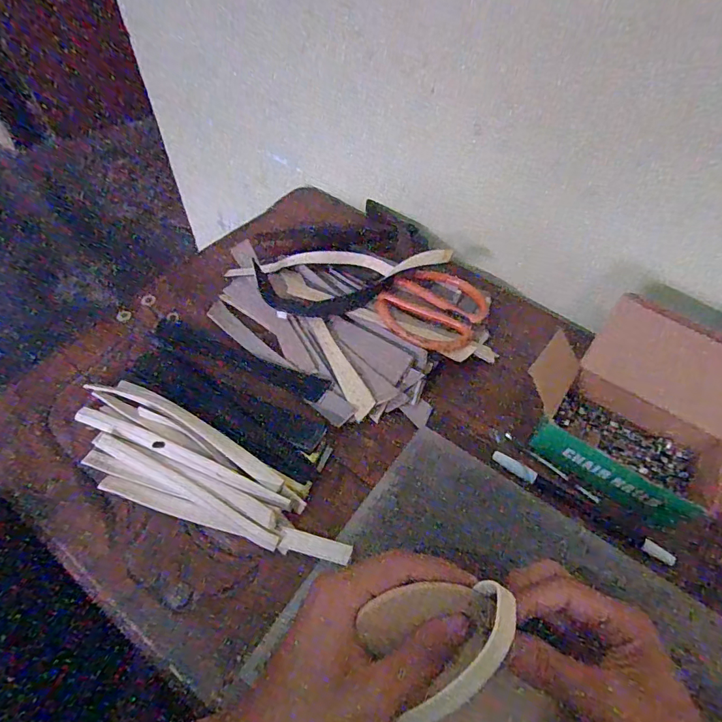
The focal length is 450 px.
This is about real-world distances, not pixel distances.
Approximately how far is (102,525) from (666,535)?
0.41 meters

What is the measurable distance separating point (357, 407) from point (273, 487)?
9.5 cm

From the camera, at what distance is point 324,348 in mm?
405

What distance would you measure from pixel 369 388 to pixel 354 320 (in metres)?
0.07

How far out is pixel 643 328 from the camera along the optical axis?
0.41 metres

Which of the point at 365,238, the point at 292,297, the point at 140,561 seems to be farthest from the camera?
the point at 365,238

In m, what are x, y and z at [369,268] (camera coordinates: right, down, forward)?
(0.009, -0.092, 0.445)

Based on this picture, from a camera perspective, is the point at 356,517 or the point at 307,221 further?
the point at 307,221

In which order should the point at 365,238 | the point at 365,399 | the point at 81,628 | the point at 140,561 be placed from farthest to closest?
the point at 365,238, the point at 365,399, the point at 140,561, the point at 81,628

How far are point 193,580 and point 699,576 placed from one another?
1.188ft

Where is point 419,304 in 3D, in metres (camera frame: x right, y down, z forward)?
(0.057, -0.055, 0.432)

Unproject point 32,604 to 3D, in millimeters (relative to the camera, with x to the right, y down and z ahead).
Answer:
(-204, 151, 276)

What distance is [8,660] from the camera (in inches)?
10.20

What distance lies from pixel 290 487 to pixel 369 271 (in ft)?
0.73

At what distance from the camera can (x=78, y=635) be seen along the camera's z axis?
282mm

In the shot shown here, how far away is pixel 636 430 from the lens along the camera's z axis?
1.263 feet

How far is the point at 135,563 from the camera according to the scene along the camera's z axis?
31.2 centimetres

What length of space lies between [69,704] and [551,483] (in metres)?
0.36

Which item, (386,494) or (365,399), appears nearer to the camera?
(386,494)

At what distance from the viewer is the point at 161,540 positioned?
0.32 metres

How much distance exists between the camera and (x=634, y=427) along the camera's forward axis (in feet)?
1.27

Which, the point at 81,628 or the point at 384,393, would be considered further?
the point at 384,393

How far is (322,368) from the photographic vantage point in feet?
1.31
